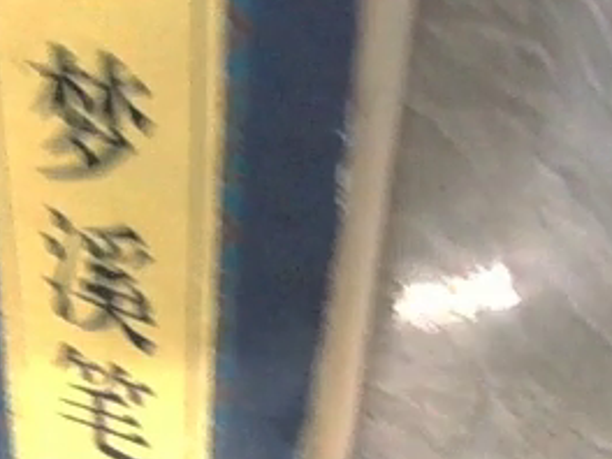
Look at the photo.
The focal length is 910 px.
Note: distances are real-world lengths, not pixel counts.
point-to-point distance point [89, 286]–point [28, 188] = 1.4 cm
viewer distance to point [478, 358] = 10.0 cm
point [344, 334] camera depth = 10.3 cm
